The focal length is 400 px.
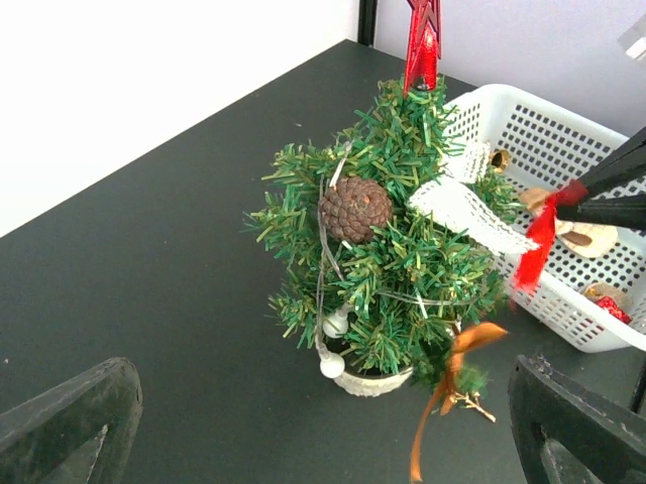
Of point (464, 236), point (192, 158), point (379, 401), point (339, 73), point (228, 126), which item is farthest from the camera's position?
point (339, 73)

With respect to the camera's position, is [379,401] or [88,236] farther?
[88,236]

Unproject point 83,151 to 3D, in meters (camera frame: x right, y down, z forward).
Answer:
(-0.348, -0.135, 0.568)

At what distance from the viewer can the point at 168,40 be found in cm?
58.0

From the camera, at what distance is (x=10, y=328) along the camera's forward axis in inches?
17.71

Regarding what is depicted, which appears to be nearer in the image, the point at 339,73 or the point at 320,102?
the point at 320,102

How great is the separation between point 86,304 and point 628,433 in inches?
20.70

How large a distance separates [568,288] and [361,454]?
241 millimetres

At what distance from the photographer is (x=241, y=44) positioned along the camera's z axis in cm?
68.3

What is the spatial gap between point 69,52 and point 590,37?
78.1 centimetres

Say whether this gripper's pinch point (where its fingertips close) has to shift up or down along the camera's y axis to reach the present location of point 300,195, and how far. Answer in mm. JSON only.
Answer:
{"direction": "up", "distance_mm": 62}

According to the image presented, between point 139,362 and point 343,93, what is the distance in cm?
57.3

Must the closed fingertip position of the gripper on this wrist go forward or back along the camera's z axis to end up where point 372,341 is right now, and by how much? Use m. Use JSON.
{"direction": "forward", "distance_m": 0.112}

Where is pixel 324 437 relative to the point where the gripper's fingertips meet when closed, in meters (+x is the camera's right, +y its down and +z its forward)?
(0.000, 0.150, 0.279)

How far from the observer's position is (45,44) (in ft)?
1.539

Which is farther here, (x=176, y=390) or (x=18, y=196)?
(x=18, y=196)

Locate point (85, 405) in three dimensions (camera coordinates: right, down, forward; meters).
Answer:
(-0.047, 0.032, 0.077)

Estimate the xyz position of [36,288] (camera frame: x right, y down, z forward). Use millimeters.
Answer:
(-354, 54, 482)

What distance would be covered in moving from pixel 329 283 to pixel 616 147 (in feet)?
1.544

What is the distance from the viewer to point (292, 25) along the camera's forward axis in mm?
748

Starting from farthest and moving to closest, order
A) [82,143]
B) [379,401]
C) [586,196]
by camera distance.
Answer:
1. [82,143]
2. [379,401]
3. [586,196]

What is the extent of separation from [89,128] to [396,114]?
520 millimetres

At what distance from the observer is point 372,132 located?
220 mm

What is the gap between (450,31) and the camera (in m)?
0.788

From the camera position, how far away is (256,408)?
39.2 cm

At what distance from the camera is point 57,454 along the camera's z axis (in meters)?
0.071

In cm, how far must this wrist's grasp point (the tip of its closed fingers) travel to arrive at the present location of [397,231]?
11.8
